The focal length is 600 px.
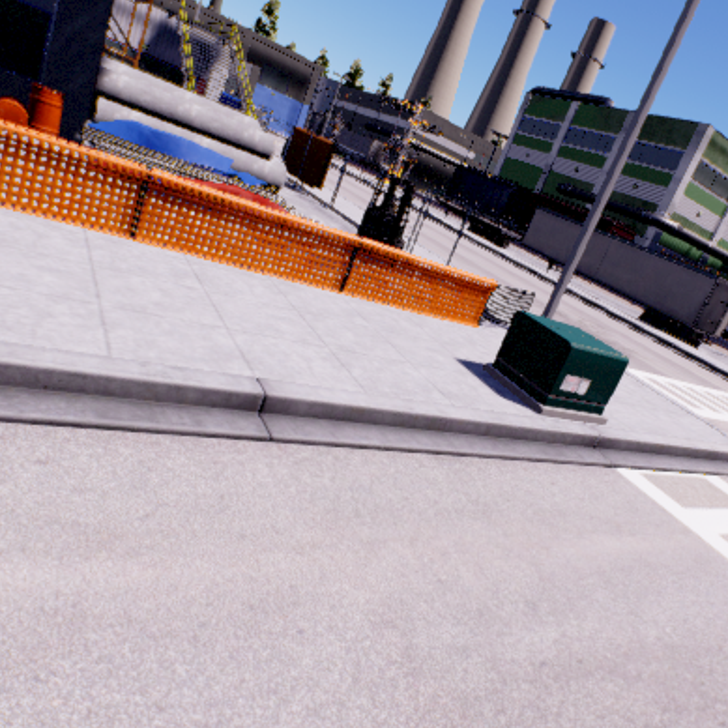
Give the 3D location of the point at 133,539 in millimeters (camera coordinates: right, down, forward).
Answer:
(-1353, 1074, 3893)

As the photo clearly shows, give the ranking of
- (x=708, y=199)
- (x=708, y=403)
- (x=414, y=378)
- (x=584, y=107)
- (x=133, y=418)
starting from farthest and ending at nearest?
1. (x=584, y=107)
2. (x=708, y=199)
3. (x=708, y=403)
4. (x=414, y=378)
5. (x=133, y=418)

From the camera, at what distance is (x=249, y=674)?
321cm

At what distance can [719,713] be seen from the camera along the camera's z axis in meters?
3.93

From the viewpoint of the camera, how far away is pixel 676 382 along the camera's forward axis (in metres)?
17.0

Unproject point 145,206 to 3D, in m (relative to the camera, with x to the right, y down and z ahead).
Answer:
(-2.93, -2.17, 8.96)

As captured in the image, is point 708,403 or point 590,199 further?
point 590,199

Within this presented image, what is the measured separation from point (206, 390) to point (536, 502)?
11.4 ft

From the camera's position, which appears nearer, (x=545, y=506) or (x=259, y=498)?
(x=259, y=498)

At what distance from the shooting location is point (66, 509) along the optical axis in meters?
3.97

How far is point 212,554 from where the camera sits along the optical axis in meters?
3.97

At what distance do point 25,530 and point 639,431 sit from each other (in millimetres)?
8454

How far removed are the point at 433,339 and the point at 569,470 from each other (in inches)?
137

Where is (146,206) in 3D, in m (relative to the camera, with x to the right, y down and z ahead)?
(-2.91, -2.18, 8.97)

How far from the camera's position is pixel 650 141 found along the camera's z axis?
5008 centimetres

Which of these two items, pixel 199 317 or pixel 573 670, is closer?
pixel 573 670

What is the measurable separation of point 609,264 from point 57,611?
114 feet

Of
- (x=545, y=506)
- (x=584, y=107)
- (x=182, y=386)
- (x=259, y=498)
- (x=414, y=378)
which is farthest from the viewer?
(x=584, y=107)

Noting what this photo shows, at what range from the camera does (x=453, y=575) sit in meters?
4.52

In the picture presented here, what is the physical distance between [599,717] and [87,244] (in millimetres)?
7647

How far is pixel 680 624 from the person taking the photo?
485 cm

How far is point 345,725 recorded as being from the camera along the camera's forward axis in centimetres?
308

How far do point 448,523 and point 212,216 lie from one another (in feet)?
20.3
